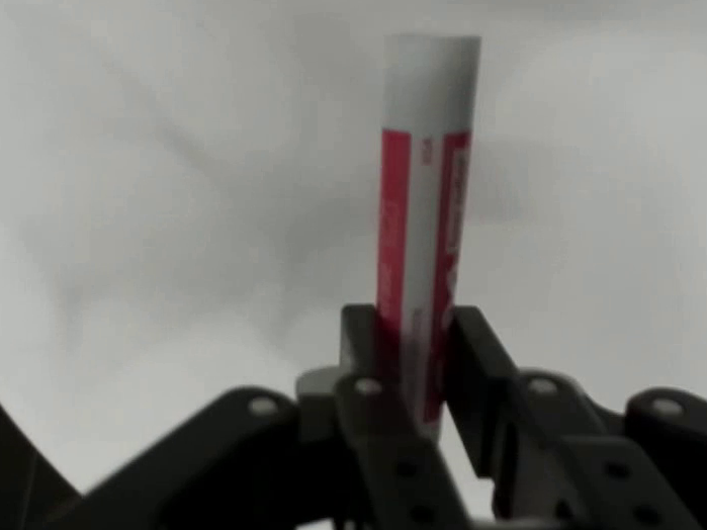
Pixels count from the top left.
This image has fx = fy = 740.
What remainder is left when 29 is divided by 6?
Dividing 29 by 6 leaves a remainder of 5.

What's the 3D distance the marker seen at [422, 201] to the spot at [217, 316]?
about 193 millimeters

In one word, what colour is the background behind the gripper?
White

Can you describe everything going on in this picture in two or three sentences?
A black gripper is holding a cylindrical, marker-like item with red and white sections and a pale grey end. Behind it is a plain, whitish background with soft shadows.

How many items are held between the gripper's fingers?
Just one

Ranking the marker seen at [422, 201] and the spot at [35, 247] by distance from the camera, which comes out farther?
the spot at [35, 247]

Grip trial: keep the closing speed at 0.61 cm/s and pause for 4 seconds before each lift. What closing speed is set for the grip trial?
0.61 cm/s

